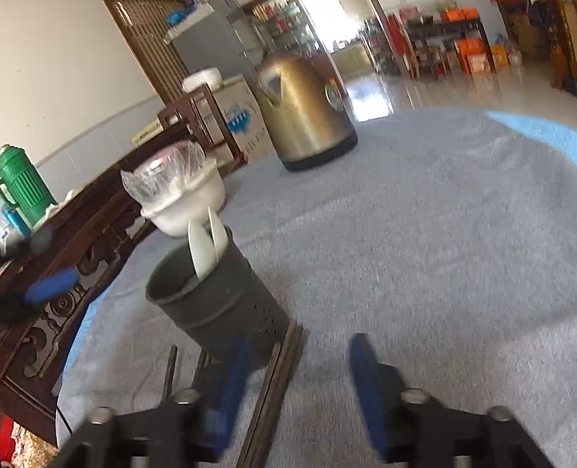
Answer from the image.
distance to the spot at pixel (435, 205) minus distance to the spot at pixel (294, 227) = -4 inches
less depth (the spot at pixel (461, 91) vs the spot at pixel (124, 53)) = the spot at pixel (124, 53)
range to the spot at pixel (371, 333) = 8 inches
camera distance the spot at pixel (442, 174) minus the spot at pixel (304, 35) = -135 inches
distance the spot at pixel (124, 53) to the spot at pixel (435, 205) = 107 inches
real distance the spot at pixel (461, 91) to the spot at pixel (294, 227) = 120 inches
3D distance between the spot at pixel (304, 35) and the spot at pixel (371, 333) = 185 inches
